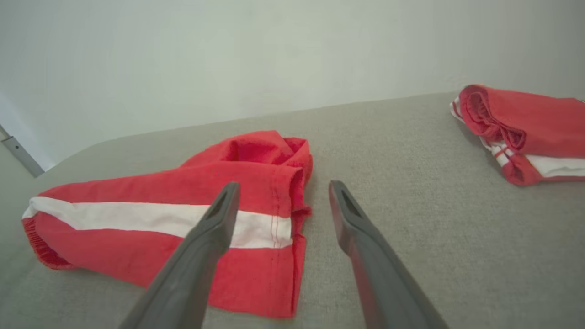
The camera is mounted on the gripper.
the surface at (103, 213) vs the surface at (472, 101), which is further away
The surface at (472, 101)
What's the distance from my viewpoint to the surface at (223, 44)?
23.7 inches
How far back from the lens is the surface at (454, 181)?
8.4 inches
How far is the surface at (174, 223) from me, looking through this camera?
7.9 inches
